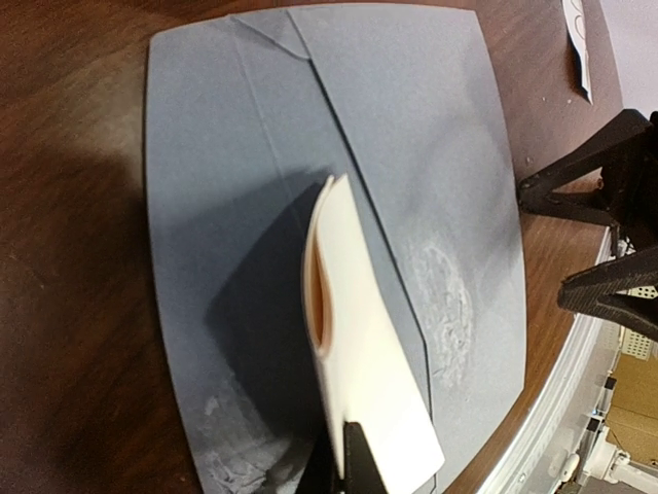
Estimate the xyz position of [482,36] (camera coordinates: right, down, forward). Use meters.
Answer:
(0.062, -0.095, 0.119)

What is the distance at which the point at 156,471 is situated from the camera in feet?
0.216

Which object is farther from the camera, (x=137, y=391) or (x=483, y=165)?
(x=483, y=165)

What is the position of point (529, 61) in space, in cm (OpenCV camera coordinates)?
(10.5, -10.8, 14.9)

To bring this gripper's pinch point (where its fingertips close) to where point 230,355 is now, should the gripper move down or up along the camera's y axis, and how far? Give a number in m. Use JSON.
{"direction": "up", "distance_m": 0.031}

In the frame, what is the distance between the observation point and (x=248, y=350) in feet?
0.254

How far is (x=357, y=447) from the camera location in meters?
0.076

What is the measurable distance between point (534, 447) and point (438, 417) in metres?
0.212

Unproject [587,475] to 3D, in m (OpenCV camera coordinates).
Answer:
(0.694, 0.607, 0.658)

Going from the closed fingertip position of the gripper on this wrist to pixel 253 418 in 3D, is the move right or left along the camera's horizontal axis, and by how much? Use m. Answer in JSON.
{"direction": "left", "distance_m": 0.023}

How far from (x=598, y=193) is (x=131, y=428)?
0.727ft

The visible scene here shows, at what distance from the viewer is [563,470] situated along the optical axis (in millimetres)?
448

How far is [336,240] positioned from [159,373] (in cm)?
5.1

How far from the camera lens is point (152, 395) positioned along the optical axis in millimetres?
64

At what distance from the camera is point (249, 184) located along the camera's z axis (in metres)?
0.072

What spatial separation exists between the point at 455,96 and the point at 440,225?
0.048 metres

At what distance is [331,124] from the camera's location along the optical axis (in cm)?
8.2

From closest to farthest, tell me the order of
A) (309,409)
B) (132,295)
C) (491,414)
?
(132,295), (309,409), (491,414)

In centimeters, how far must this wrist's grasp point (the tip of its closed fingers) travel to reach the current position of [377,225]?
6.3

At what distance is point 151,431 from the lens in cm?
6.5

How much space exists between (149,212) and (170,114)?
0.020 metres

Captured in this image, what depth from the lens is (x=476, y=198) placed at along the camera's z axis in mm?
125

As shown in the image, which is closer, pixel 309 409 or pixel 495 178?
pixel 309 409

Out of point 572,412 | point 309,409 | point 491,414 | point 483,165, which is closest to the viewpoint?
point 309,409

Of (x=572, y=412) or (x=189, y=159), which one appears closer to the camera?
(x=189, y=159)

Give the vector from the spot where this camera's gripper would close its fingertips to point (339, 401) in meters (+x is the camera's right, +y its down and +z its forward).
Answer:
(-0.001, -0.015, -0.006)

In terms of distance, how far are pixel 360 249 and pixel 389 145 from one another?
0.031 meters
